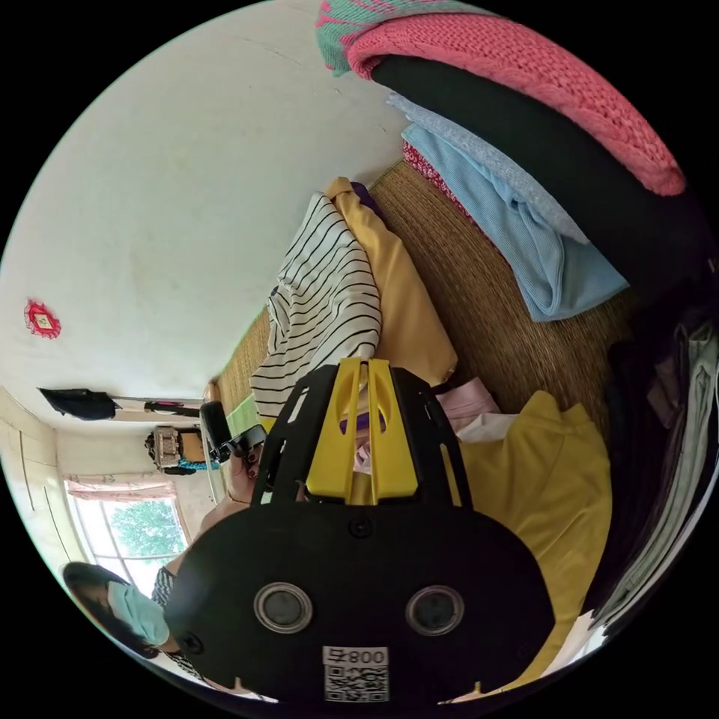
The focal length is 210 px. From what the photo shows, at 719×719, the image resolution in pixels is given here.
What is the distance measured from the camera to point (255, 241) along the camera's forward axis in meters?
0.550

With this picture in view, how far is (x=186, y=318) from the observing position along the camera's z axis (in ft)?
2.389

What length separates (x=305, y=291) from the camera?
455 mm

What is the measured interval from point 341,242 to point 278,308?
0.263 m

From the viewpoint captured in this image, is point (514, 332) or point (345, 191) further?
point (345, 191)

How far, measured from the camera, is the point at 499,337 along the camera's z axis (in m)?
0.299

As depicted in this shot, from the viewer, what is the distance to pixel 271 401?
0.407 meters

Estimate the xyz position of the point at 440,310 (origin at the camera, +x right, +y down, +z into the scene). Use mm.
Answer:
(145, -102, 371)

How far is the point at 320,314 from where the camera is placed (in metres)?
0.399

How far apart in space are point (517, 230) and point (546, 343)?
0.174 m

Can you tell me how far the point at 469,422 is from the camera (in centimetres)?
27.3

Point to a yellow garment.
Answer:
(547, 479)

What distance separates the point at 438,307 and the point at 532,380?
8.32 inches

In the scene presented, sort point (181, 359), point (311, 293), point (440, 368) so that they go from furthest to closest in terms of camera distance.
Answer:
point (181, 359)
point (311, 293)
point (440, 368)

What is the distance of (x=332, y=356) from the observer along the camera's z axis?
0.315 m

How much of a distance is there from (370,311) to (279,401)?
258 mm

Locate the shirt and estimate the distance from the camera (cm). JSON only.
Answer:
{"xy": [321, 308], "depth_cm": 39.8}

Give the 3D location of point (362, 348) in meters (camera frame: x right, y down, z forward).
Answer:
(-0.001, -0.021, 0.272)

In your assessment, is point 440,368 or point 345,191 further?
point 345,191
